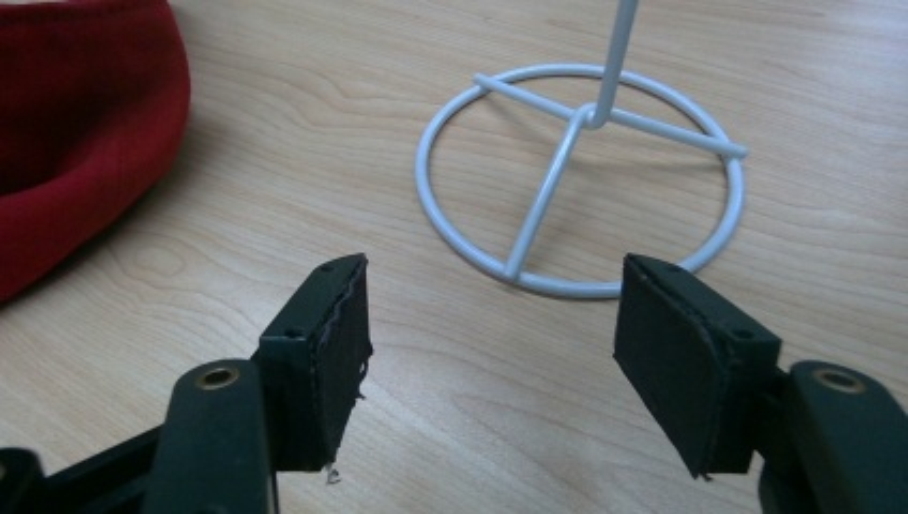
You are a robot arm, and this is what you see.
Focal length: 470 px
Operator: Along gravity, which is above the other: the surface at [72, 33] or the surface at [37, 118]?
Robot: surface at [72, 33]
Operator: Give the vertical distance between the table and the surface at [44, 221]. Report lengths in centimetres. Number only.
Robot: 2.1
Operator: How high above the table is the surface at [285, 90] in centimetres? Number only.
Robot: 0.0
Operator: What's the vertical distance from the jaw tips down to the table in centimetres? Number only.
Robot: 4.9
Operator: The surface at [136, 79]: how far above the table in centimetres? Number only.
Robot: 4.1
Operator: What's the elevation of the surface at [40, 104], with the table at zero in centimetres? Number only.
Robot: 4.4
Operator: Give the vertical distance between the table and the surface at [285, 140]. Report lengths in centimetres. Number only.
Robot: 0.0
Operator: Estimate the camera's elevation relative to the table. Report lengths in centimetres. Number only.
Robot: 14.5
